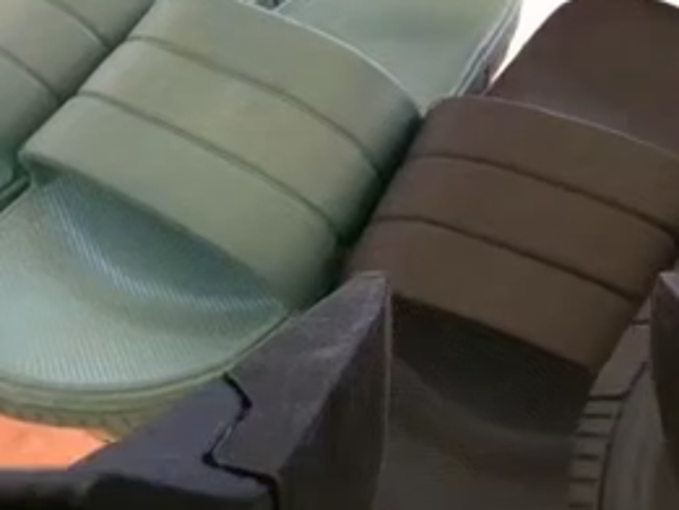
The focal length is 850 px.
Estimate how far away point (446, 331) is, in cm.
20.2
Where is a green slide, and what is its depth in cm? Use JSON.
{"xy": [214, 160], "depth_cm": 21.5}
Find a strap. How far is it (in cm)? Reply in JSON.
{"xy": [11, 9], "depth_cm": 23.5}
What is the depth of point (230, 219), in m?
0.210
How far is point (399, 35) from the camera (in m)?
0.287
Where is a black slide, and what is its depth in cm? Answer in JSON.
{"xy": [550, 201], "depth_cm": 20.6}
